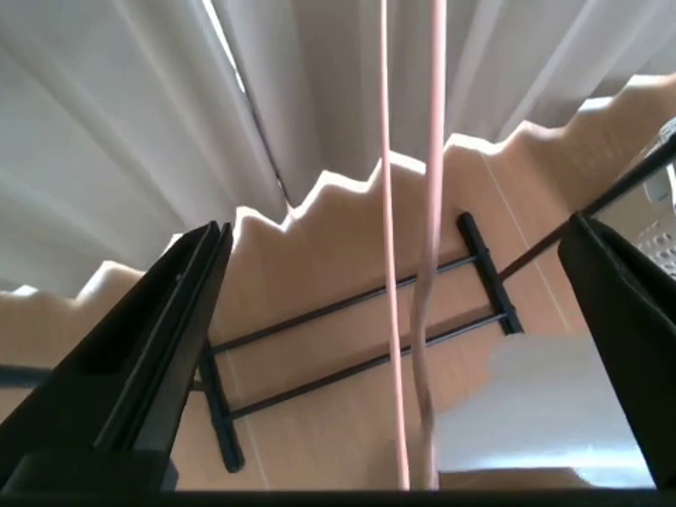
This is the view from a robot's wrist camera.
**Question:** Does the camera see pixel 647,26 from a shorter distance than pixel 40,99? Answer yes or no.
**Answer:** No.

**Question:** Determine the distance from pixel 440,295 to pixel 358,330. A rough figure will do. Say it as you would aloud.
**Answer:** Twenty-three centimetres.

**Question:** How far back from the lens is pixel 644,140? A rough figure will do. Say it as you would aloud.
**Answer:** One hundred twenty-nine centimetres.

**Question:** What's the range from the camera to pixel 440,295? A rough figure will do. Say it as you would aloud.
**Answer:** One hundred eighteen centimetres.

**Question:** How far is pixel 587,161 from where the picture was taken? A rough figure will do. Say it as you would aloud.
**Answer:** One hundred twenty-eight centimetres.

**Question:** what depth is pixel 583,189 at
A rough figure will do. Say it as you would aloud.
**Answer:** One hundred twenty-six centimetres.

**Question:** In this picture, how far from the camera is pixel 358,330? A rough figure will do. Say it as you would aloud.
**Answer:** One hundred seventeen centimetres.

